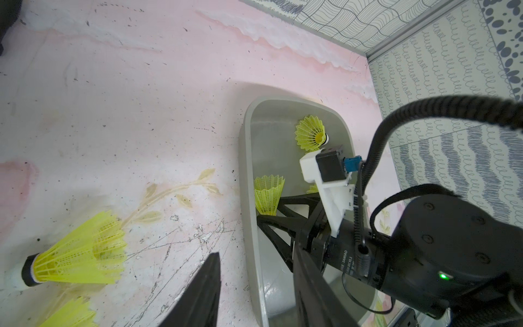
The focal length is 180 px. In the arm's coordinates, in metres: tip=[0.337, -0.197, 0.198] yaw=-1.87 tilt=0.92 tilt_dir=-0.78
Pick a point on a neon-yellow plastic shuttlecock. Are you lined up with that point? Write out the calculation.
Neon-yellow plastic shuttlecock: pixel (311, 136)
Going straight down, the gripper lands at: (186, 238)
Offset right in the image ~ 0.217 m
Offset up in the image ~ 0.175 m
Image right, in the arm's axes = (cos(yaw), sin(yaw)) = (cos(-1.87), sin(-1.87)) = (-0.295, -0.956)
Image up, in the arm's axes = (-sin(yaw), cos(yaw)) = (0.956, -0.295)
Move = offset right * image right + offset up * image up = 0.217 * (-0.295, -0.956) + 0.175 * (0.956, -0.295) = (0.103, -0.259) m
Goal = tip + move = (0.337, -0.197) + (0.103, -0.259) = (0.440, -0.456) m
Distance to move = sqrt(0.103**2 + (-0.259)**2) = 0.279 m
Lined up (within 0.02 m)? 0.279 >= 0.02, so no
